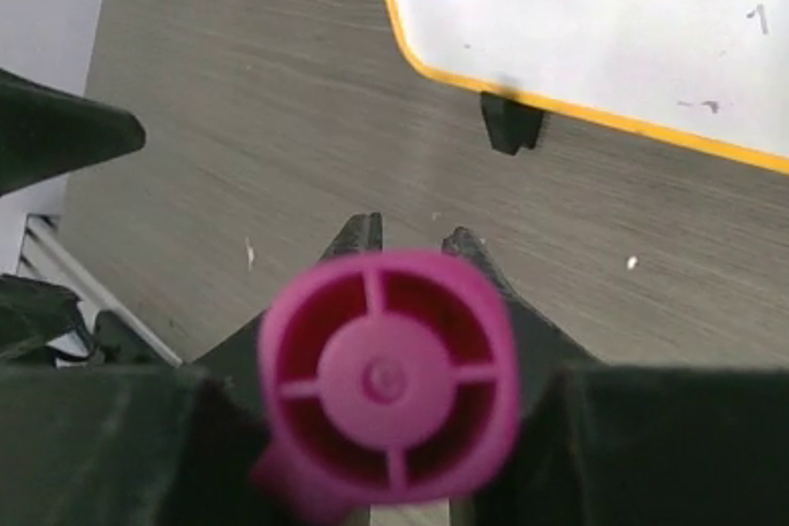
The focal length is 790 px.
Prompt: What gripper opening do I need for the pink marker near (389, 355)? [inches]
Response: 0.7

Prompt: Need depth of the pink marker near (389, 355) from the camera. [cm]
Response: 5.4

